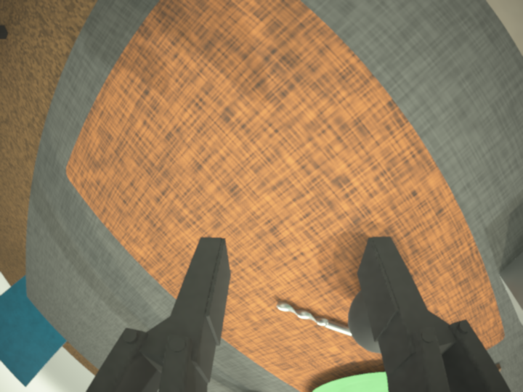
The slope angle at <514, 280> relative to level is 90°.
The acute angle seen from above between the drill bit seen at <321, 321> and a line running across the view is 21°.
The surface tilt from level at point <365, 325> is 50°.
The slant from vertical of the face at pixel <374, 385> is 90°.
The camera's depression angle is 64°.
